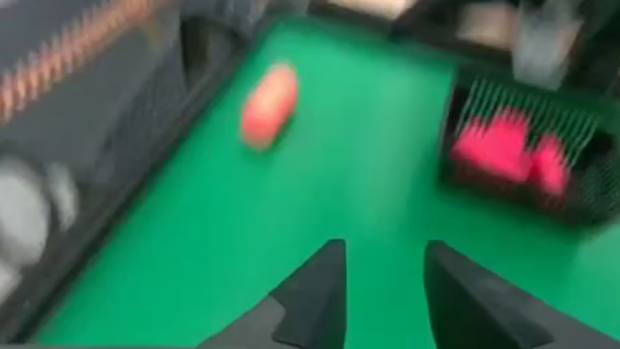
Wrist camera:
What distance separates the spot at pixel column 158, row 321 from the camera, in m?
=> 0.256 meters
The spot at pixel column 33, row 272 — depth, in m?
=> 0.252 meters
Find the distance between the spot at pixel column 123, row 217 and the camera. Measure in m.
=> 0.301 meters
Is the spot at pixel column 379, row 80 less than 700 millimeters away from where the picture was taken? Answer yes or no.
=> yes
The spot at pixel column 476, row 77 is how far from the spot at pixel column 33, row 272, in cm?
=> 35.3 centimeters
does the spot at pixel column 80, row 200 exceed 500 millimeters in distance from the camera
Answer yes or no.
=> no
